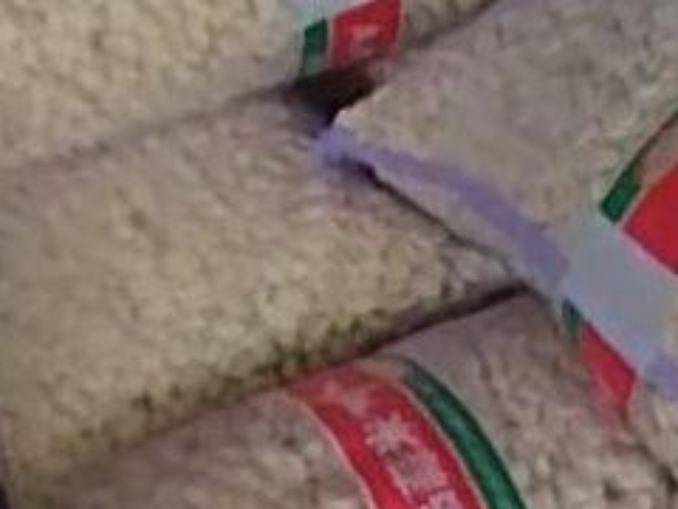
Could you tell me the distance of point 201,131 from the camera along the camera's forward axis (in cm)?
148.3

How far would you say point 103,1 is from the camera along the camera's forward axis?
4.413 ft

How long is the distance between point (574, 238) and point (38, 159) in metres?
0.49

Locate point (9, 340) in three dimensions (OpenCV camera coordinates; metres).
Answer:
(-0.243, 0.064, 1.346)

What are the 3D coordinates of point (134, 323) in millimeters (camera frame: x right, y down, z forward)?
(-152, 52, 1350)

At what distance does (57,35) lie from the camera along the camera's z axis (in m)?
1.35

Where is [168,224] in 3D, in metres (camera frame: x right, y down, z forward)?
(-0.129, -0.022, 1.370)

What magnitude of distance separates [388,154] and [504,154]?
144 mm

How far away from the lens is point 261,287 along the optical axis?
1.34 m

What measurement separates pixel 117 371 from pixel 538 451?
37.2cm

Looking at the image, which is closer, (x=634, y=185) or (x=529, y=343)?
(x=634, y=185)

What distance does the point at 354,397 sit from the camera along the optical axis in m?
1.21

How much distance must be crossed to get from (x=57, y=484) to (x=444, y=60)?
43.9cm

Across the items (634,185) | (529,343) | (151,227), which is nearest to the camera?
(634,185)

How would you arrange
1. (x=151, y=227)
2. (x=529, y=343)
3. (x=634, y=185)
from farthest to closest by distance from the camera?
(x=151, y=227)
(x=529, y=343)
(x=634, y=185)

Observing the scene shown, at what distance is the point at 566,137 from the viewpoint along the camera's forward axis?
116.2 cm

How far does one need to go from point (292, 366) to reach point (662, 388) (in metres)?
0.37

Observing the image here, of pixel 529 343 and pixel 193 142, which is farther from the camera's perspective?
pixel 193 142

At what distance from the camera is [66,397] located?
1372mm

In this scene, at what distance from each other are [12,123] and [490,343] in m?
0.41

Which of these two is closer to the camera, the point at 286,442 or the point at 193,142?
the point at 286,442

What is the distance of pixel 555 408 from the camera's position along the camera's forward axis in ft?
3.74

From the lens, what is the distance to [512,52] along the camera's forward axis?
126.6 cm
